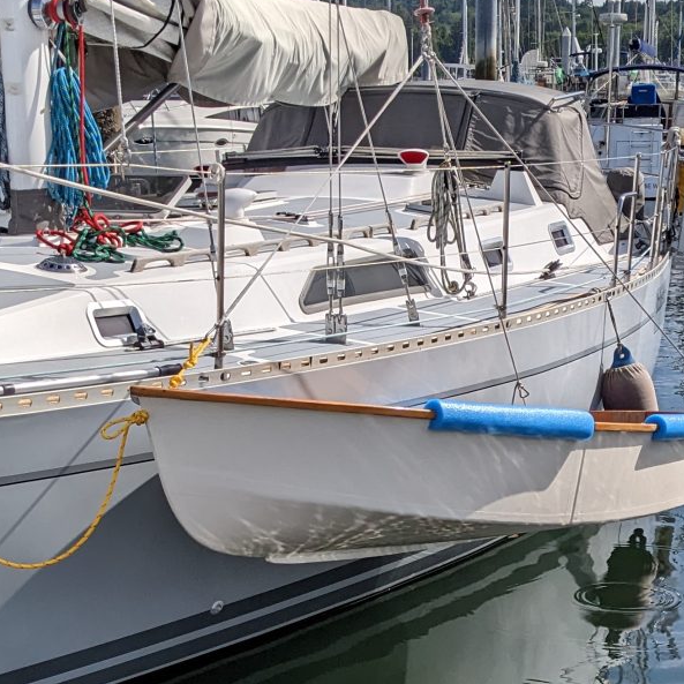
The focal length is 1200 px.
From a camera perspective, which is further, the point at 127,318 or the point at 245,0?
the point at 245,0

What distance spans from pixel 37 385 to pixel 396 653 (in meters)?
2.37

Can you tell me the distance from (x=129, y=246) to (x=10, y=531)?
189cm

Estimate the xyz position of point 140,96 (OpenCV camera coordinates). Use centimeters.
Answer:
(-113, -137, 681)

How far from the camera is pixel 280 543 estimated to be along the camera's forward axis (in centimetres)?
467

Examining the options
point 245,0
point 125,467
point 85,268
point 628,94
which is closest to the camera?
point 125,467

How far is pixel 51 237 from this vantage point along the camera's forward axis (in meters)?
5.82

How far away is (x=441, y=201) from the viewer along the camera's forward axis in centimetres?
607

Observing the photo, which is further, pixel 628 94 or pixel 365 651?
pixel 628 94

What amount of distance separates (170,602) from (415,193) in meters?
3.16

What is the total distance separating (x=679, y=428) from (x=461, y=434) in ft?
4.66

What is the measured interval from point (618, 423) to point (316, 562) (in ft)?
4.92

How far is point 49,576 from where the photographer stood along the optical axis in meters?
4.53

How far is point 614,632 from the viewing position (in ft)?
19.5

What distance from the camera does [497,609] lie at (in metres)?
6.24

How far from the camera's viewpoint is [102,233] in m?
5.70

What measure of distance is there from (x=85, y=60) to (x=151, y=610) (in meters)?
2.97

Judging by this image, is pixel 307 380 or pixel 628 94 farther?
pixel 628 94

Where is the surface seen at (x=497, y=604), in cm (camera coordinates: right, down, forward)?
(83, 140, 630)

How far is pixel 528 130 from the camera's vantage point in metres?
7.93

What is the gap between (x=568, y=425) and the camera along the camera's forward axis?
197 inches

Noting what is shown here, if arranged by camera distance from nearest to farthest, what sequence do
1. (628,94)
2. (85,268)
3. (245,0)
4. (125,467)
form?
(125,467) < (85,268) < (245,0) < (628,94)

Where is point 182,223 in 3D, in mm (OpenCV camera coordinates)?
(-857, -637, 6520)
